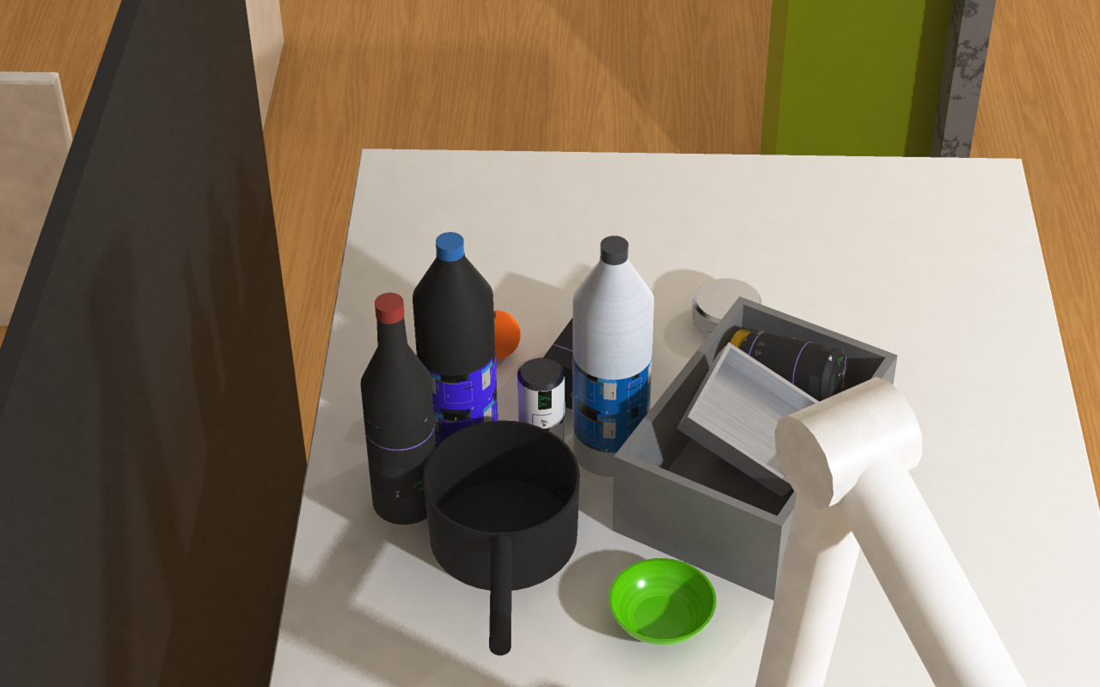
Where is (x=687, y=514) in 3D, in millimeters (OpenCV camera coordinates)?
(147, 184, 2140)

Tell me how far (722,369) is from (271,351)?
86.7 cm

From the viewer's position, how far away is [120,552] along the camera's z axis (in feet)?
6.53

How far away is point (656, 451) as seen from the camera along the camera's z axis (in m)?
2.23

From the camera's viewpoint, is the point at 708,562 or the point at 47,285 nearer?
the point at 47,285

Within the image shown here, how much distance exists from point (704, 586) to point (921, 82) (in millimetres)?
1501

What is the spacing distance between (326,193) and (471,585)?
172.0cm

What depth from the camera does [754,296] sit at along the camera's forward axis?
8.070 ft

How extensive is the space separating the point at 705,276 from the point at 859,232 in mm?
223

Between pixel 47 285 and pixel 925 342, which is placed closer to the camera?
pixel 47 285

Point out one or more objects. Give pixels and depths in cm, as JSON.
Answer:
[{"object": "tray", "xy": [743, 415], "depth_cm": 218.9}]

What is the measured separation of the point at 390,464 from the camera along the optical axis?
7.120 feet

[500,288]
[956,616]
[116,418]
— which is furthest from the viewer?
[500,288]

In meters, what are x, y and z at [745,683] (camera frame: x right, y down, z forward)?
(0.203, 0.354, 2.069)

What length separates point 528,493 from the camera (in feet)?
7.43

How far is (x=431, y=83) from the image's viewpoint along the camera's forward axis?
4021 millimetres

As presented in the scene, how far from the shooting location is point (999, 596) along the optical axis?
2152 millimetres

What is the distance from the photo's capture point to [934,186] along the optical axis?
8.765ft
